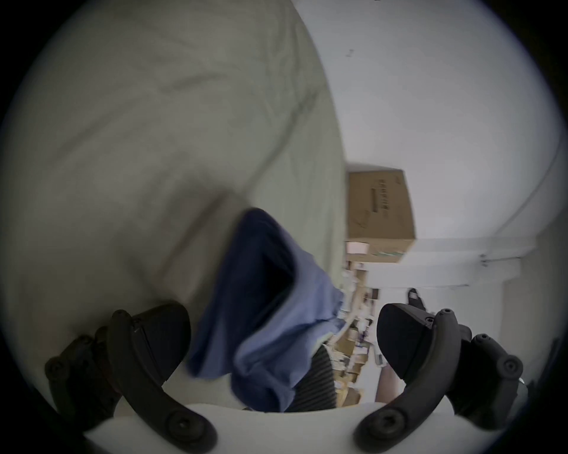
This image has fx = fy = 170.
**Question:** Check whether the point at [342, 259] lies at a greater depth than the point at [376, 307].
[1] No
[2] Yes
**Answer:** [1]

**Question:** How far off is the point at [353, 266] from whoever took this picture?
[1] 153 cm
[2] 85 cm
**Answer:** [1]

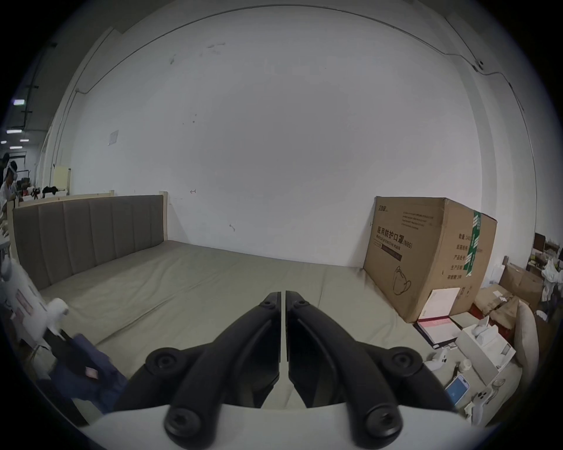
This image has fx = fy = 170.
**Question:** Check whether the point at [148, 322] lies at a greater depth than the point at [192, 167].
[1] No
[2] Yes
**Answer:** [1]

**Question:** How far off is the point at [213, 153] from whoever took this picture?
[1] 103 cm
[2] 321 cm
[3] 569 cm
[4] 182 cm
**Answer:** [1]

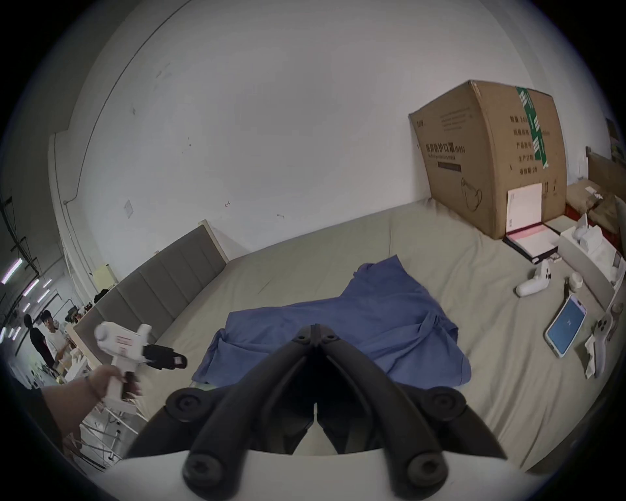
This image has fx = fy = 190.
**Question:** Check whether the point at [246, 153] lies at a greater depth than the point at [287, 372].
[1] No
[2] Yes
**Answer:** [2]

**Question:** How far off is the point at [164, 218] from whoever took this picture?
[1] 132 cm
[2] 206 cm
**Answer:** [1]

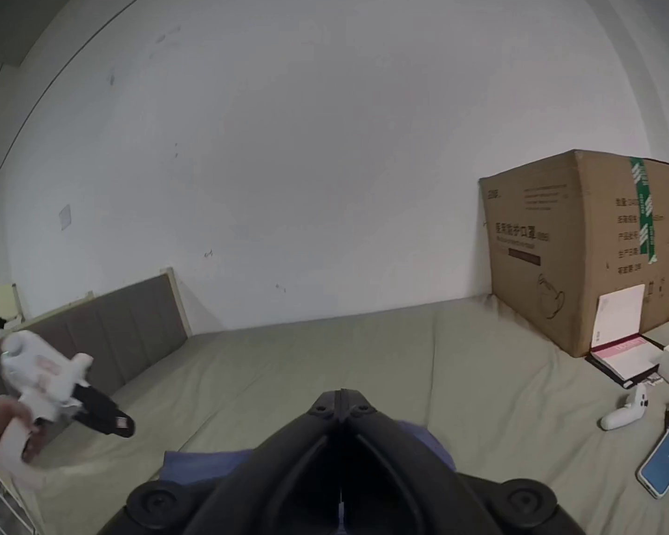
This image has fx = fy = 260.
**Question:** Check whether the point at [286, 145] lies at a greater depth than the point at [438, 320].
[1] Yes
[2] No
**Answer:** [1]

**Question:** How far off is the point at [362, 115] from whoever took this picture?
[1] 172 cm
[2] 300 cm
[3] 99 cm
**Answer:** [3]

